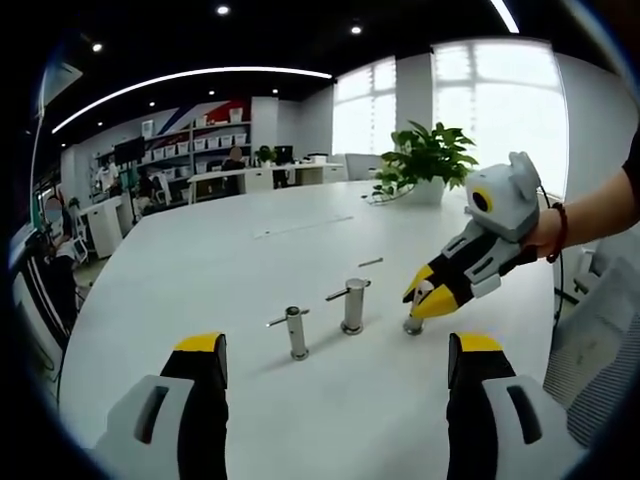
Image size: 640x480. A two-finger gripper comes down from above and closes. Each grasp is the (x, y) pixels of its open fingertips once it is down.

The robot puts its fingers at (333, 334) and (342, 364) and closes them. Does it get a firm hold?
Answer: No

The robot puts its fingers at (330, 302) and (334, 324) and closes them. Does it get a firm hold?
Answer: Yes

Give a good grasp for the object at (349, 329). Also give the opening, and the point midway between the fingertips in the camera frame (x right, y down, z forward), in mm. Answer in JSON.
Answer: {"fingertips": [[324, 298], [380, 318]], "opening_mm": 66, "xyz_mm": [19, 68, 215]}

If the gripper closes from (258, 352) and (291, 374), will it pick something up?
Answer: No

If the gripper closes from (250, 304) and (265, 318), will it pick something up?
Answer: No

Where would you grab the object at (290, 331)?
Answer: [[280, 326], [311, 344]]

